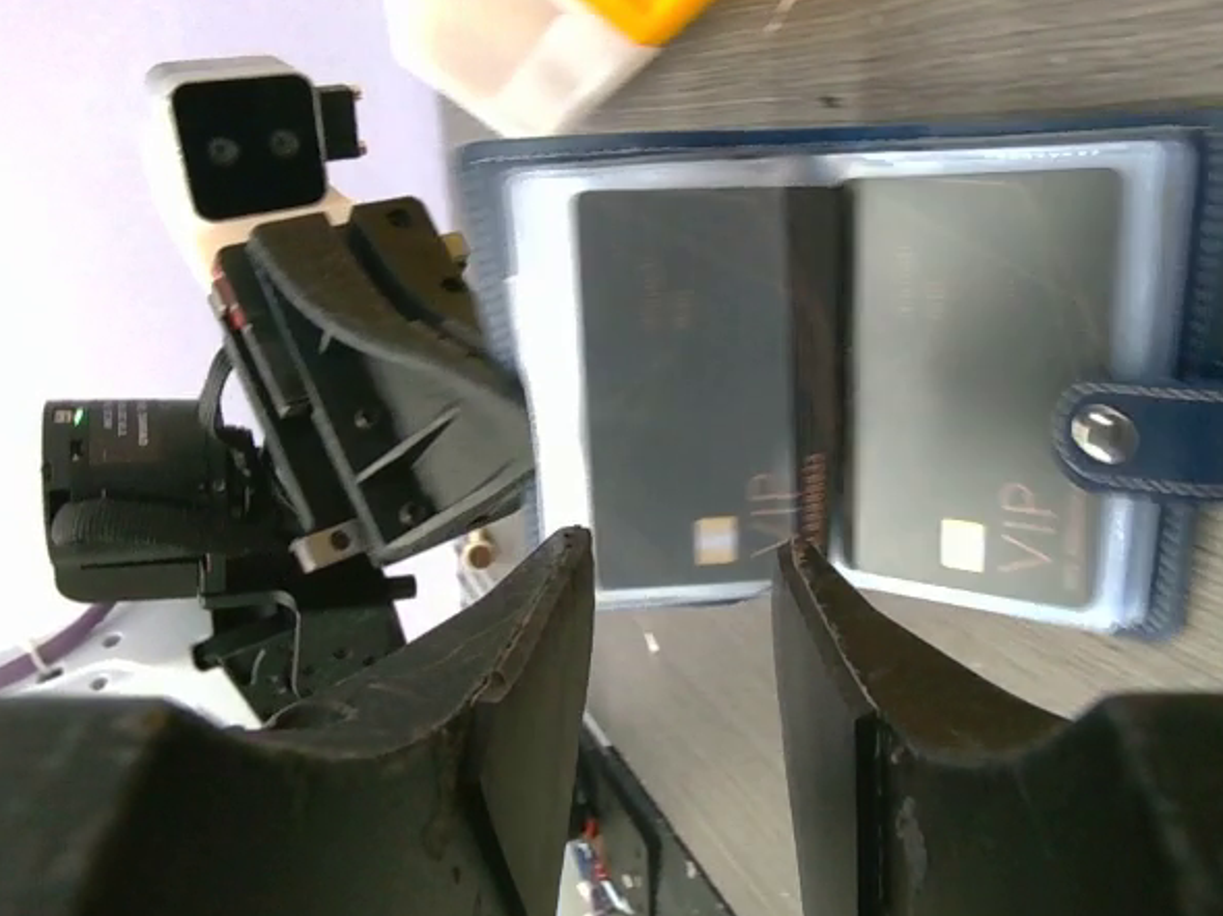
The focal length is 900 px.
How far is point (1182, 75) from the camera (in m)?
0.161
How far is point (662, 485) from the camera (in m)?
0.189
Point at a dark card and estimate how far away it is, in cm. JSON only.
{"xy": [983, 249], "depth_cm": 17.8}
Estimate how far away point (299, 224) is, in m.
0.251
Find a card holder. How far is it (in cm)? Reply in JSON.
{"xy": [1027, 413], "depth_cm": 18.1}
